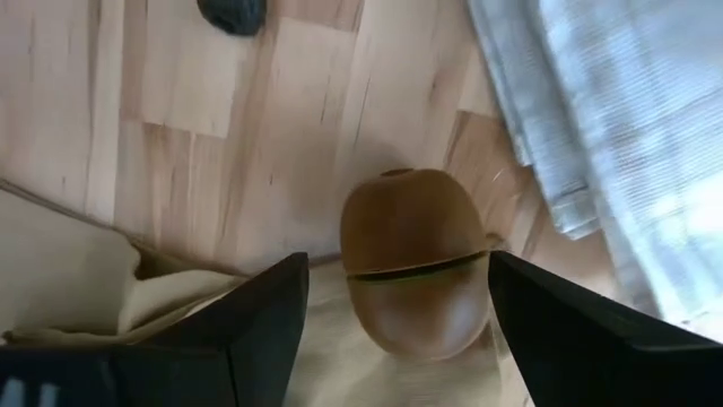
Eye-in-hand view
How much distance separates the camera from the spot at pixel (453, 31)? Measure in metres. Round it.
0.14m.
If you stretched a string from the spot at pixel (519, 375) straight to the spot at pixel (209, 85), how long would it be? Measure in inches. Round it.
7in.
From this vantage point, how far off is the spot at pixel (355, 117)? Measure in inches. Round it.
6in.
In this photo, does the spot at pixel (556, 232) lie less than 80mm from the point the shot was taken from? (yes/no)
No.
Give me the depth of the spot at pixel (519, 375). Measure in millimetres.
174mm.
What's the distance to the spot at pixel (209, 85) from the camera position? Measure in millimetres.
143mm.
